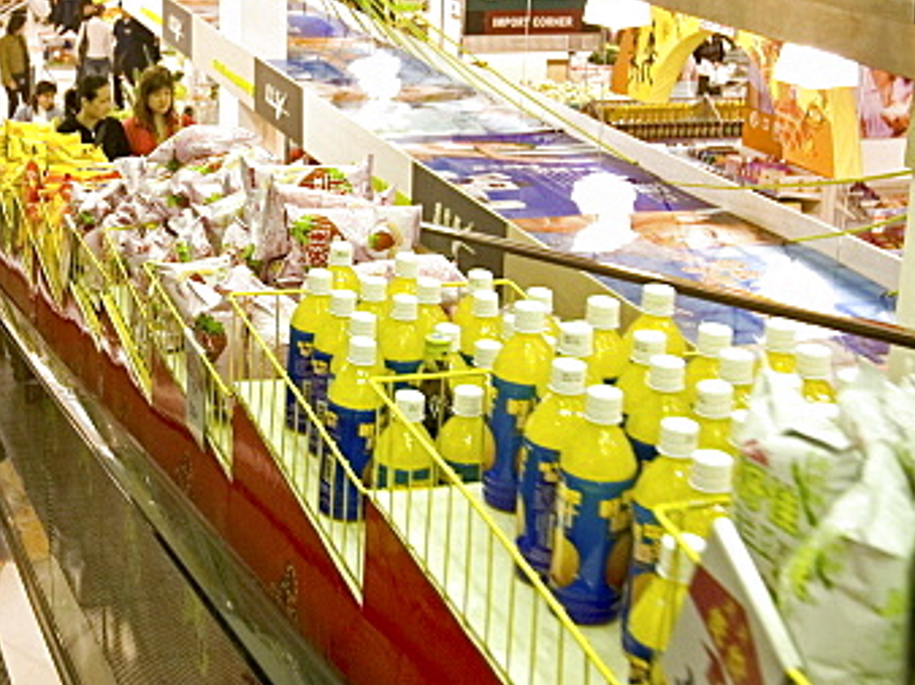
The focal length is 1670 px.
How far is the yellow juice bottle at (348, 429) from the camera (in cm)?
331.1
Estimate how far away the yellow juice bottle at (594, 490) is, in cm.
255.7
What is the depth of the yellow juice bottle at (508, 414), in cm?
304.9
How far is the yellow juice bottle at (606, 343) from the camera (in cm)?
317.6
